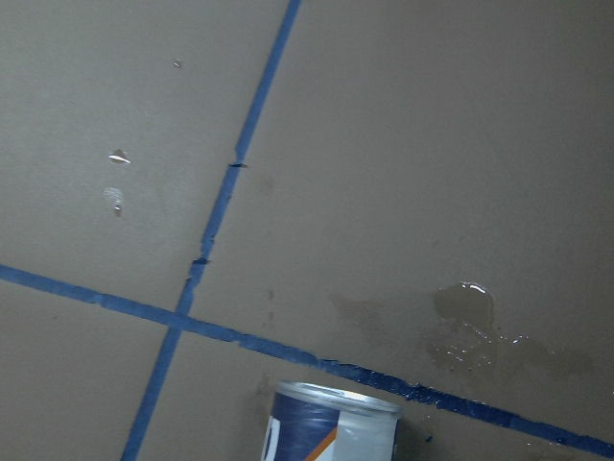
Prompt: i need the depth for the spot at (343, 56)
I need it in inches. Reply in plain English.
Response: The distance from the camera to the spot at (343, 56) is 15.1 in.

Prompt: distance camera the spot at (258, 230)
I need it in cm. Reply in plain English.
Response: Measured from the camera, the spot at (258, 230) is 33.8 cm away.

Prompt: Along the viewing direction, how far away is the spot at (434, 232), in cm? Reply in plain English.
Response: The distance between the lens and the spot at (434, 232) is 33.9 cm.

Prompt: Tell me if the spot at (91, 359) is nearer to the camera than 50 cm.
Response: yes

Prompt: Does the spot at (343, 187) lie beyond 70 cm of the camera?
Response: no

